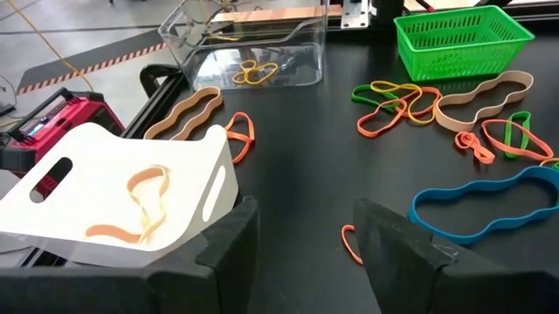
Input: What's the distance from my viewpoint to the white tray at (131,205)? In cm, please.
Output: I'd estimate 32.8 centimeters.
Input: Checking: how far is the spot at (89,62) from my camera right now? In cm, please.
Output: It's 267.8 centimeters away.
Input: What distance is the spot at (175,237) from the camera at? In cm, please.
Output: It's 20.7 centimeters away.
